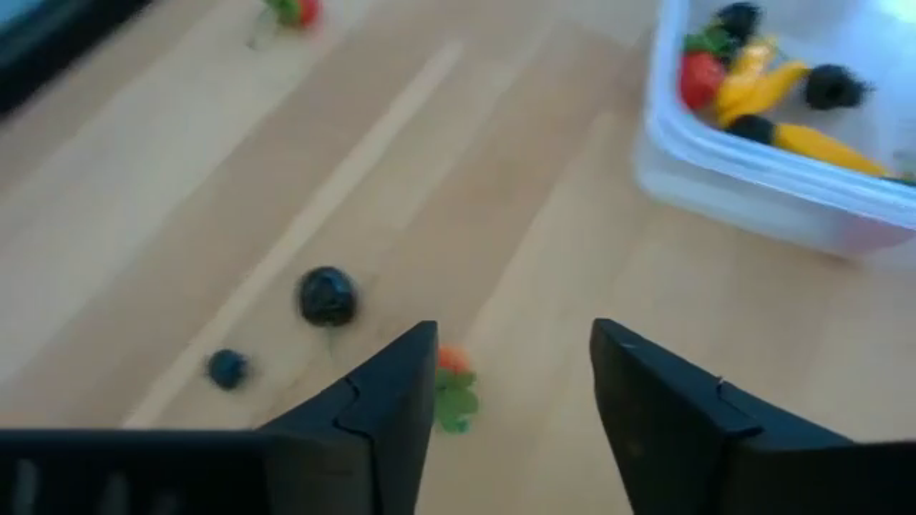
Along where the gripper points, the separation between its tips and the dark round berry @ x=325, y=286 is 0.066 m.
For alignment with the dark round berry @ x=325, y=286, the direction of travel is left.
